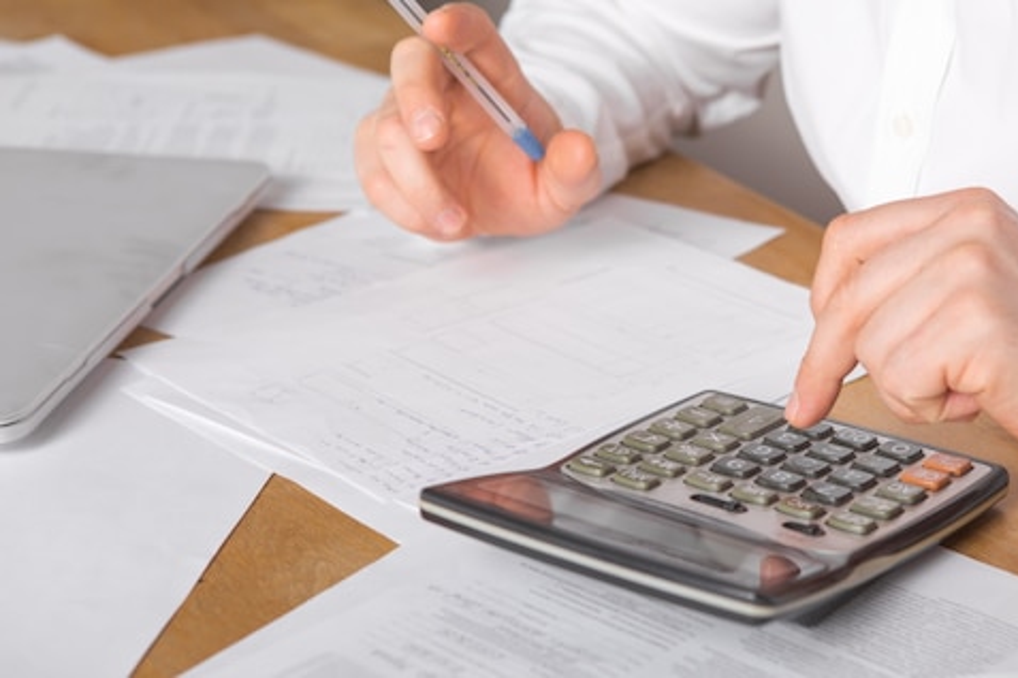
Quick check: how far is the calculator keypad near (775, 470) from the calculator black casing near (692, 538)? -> Roughly 0.059 m.
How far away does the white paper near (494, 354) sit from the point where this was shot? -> Roughly 1.003 m.
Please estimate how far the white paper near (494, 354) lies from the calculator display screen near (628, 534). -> Roughly 0.211 m.
